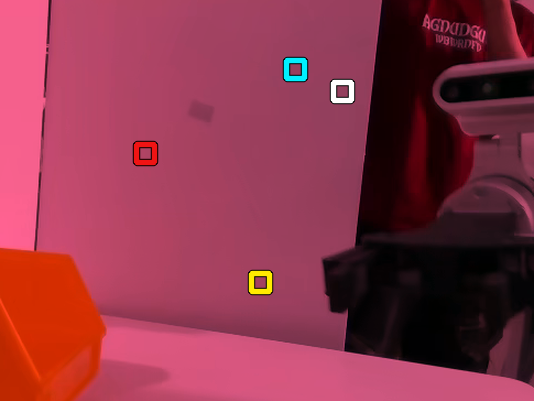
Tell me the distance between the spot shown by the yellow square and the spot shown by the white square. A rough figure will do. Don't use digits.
Two hundred fifty-five millimetres.
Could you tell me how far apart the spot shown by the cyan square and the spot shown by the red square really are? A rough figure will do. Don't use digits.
Two hundred fourteen millimetres.
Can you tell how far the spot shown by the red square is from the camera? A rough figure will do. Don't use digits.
Eight hundred forty millimetres.
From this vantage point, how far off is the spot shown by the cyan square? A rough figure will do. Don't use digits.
Eight hundred fourteen millimetres.
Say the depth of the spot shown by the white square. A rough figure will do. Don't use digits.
Eight hundred eleven millimetres.
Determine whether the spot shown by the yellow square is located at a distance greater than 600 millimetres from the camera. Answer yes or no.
Yes.
